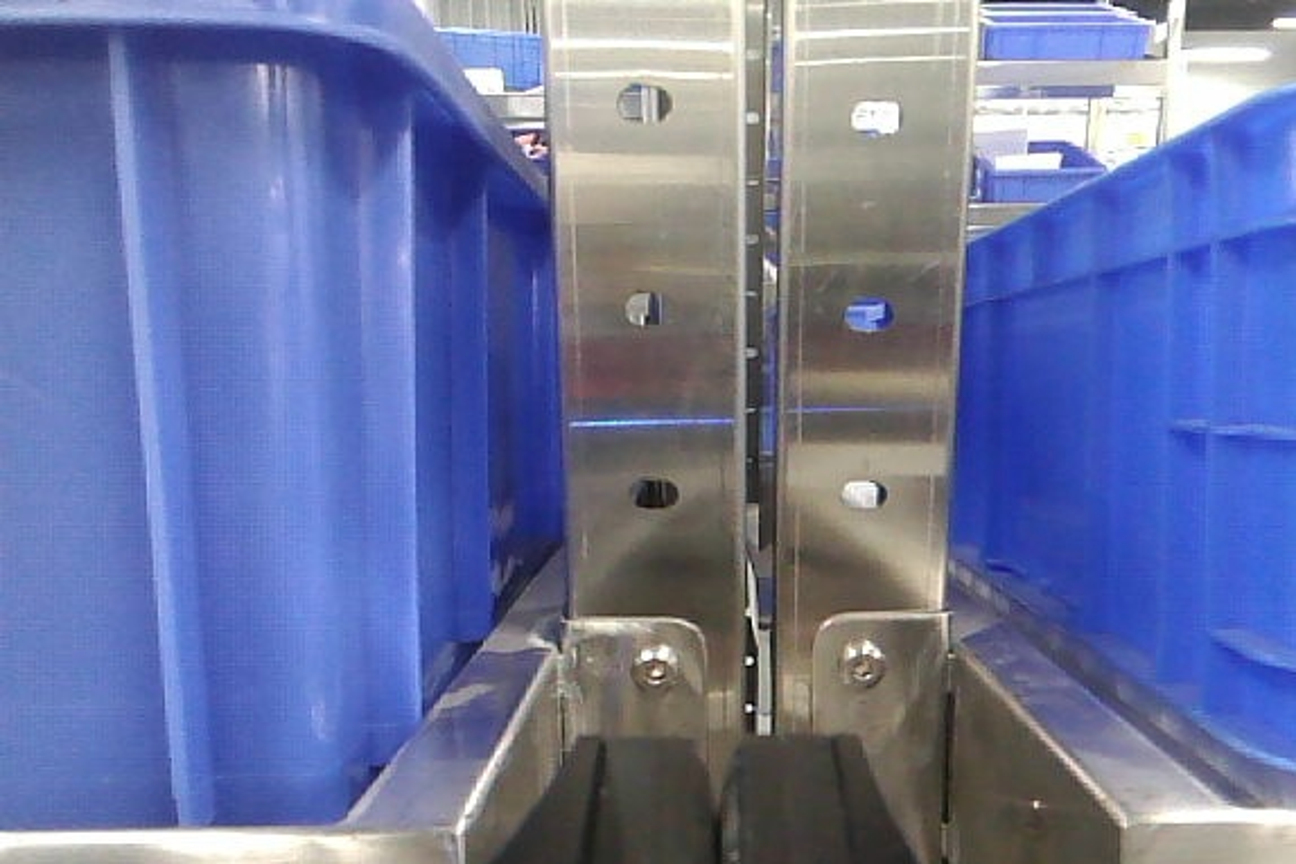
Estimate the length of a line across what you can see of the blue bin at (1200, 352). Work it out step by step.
Actual size ~ 15.1 cm
Endpoints: (1200, 129), (1200, 718)
Apparent size = 718 - 129 = 589 px
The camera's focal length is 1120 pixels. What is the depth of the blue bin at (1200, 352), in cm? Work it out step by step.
Depth = focal length * actual size / apparent size = 1120 * 15.1 / 589 = 28.7 cm
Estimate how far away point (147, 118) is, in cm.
21.0
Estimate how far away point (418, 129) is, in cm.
25.7
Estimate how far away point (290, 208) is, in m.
0.223
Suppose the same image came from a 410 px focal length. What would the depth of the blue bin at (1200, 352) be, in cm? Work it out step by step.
Depth = focal length * actual size / apparent size = 410 * 15.1 / 589 = 10.5 cm
